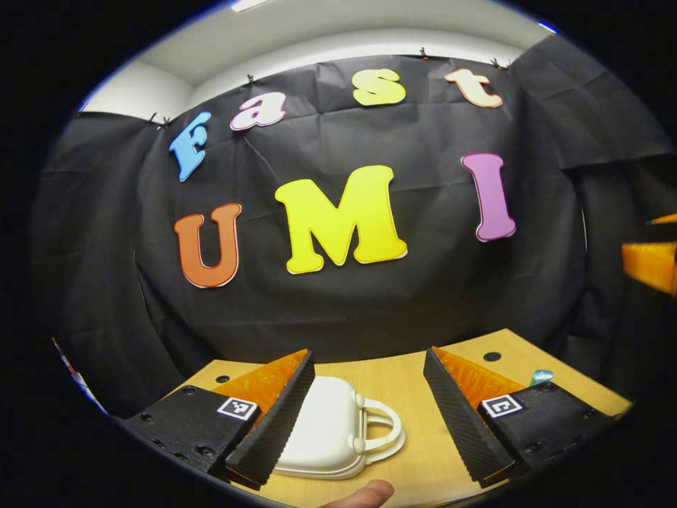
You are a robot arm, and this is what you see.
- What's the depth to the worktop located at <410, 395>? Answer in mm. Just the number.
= 391
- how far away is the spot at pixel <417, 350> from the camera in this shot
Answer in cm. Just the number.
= 58.8
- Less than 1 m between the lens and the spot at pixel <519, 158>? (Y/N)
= Y.
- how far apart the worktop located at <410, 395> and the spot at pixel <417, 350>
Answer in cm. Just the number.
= 21.6
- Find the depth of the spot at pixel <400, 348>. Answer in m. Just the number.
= 0.594
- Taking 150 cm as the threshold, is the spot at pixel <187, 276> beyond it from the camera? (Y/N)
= N.
